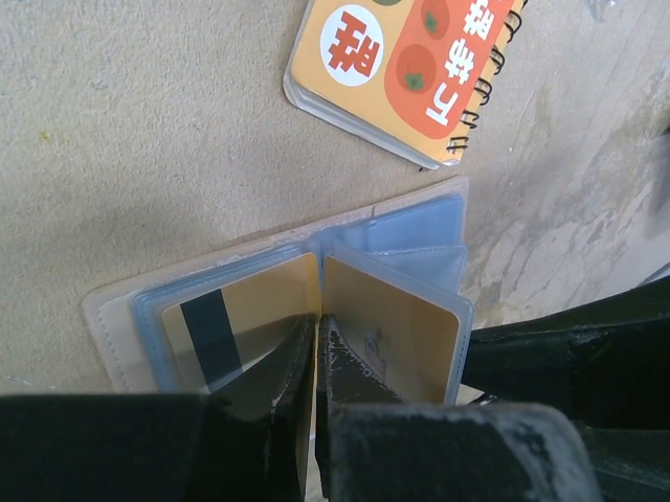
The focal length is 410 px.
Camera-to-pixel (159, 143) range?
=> 10.9 centimetres.
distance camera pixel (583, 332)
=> 12.5 centimetres.
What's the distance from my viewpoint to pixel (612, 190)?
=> 29.5 centimetres.
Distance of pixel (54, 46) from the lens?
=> 9.0 centimetres.
